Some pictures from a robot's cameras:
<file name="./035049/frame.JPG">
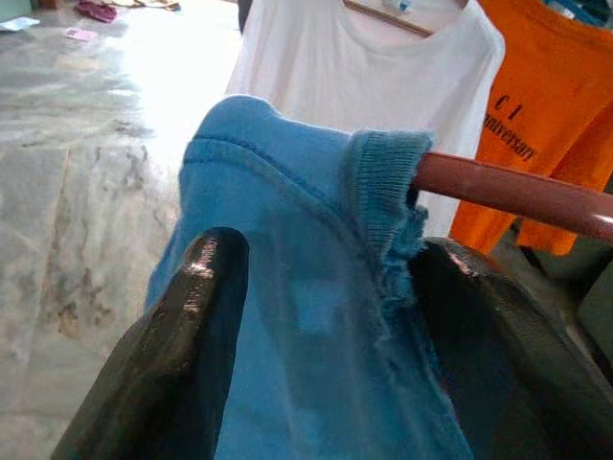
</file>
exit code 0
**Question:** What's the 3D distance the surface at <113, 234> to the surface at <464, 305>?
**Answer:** 1.117 m

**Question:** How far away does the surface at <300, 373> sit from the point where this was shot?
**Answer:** 0.123 m

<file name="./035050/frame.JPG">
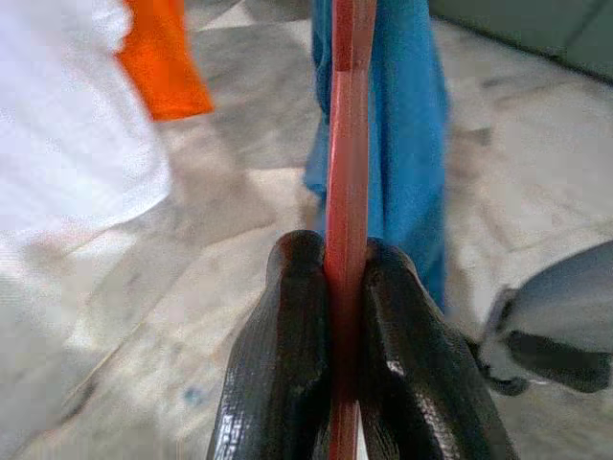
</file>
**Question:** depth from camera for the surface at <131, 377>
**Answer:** 0.692 m

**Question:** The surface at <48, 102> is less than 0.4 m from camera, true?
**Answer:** No

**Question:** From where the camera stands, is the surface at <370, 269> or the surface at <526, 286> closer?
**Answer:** The surface at <370, 269>

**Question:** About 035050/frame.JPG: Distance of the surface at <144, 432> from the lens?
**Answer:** 0.653 m

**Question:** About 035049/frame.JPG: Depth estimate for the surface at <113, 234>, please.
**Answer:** 1.041 m

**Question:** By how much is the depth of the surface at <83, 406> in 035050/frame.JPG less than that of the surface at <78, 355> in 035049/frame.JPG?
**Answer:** 0.141 m

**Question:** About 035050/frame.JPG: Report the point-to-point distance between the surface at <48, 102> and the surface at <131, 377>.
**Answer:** 0.479 m

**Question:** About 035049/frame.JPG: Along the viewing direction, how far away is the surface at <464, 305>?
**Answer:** 0.074 m

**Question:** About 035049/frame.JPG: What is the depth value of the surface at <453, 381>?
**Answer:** 0.078 m

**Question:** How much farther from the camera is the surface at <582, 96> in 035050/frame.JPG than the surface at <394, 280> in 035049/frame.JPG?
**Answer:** 0.824 m

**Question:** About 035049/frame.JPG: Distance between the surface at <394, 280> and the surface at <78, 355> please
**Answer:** 0.930 m

